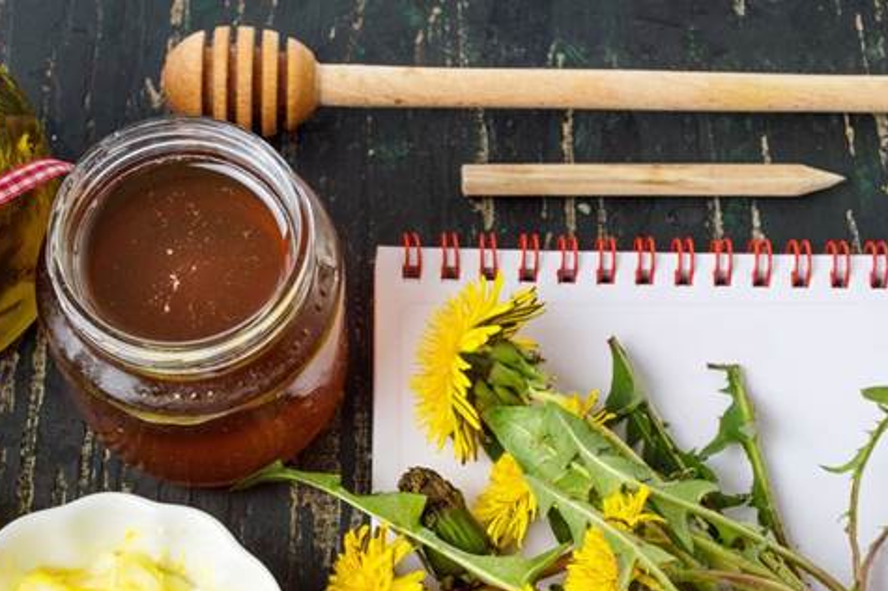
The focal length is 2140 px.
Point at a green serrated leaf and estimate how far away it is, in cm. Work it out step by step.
Position in the image: (412, 530)
Opposite edges: (270, 466), (539, 575)
Size in pixels = √((539 - 270)² + (575 - 466)²) = 290 px
Real size ≈ 6.0 cm
Depth = focal length × real size / size in pixels = 2140 × 6.0 / 290 = 44.3 cm
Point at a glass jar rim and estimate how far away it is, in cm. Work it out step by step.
Position in the image: (156, 152)
Opposite edges: (70, 324), (279, 156)
Size in pixels = √((279 - 70)² + (324 - 156)²) = 268 px
Real size ≈ 5.4 cm
Depth = focal length × real size / size in pixels = 2140 × 5.4 / 268 = 43.1 cm
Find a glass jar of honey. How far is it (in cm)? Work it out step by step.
Position in the image: (193, 300)
Opposite edges: (148, 124), (242, 475)
Size in pixels = √((242 - 148)² + (475 - 124)²) = 363 px
Real size ≈ 7.4 cm
Depth = focal length × real size / size in pixels = 2140 × 7.4 / 363 = 43.6 cm
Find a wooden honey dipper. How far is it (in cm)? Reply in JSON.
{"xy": [309, 83], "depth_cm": 48.3}
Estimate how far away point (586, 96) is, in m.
0.491
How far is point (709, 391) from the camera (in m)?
0.480
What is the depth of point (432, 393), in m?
0.452
